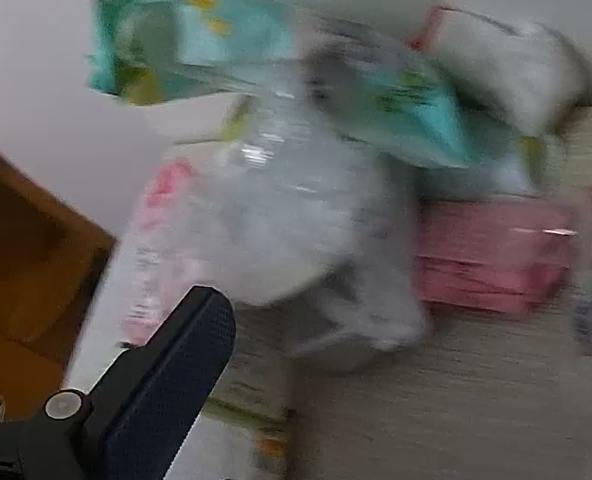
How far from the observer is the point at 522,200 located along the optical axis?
0.802ft

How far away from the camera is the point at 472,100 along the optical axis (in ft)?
0.816

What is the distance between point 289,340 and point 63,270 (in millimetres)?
1320

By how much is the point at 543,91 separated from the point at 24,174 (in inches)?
45.59

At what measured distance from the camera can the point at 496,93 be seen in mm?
236

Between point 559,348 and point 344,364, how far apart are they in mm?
102

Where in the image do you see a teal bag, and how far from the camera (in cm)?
(244, 48), 18.8 cm

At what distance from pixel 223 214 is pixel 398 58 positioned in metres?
0.112

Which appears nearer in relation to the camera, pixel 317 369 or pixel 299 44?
pixel 299 44

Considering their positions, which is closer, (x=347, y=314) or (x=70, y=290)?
(x=347, y=314)

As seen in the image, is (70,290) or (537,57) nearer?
(537,57)

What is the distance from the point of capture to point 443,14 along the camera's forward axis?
0.231 meters

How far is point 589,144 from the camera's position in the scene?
238 millimetres

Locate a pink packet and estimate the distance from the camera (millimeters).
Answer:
(487,258), 239 millimeters

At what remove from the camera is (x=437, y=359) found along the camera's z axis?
242mm

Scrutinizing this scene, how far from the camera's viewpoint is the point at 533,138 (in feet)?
0.787

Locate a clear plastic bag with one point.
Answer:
(296, 196)

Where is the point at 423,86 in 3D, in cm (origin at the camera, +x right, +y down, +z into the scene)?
(5.2, -6.3, 21.2)

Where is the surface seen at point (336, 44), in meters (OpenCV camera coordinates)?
(0.013, -0.071, 0.189)

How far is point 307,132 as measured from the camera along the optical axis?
0.719 feet
